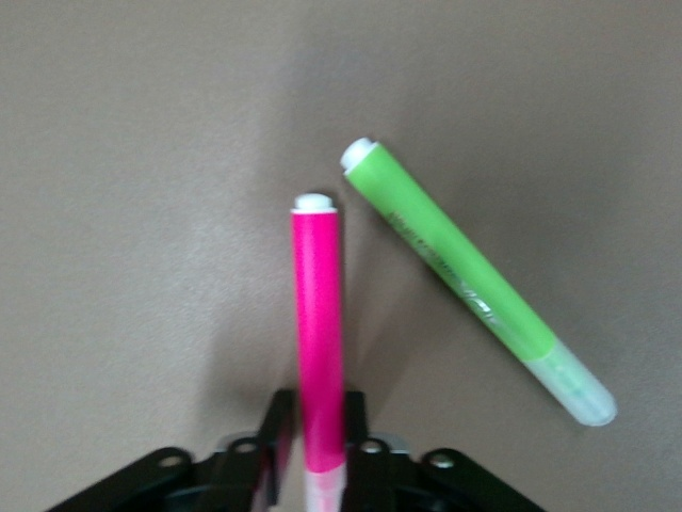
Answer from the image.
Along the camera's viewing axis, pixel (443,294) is 5.8 inches out.
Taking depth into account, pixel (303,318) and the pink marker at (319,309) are 0.3 inches apart.
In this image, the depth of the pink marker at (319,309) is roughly 5.3 inches.
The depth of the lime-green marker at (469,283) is 5.4 inches.
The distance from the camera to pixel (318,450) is 5.6 inches.
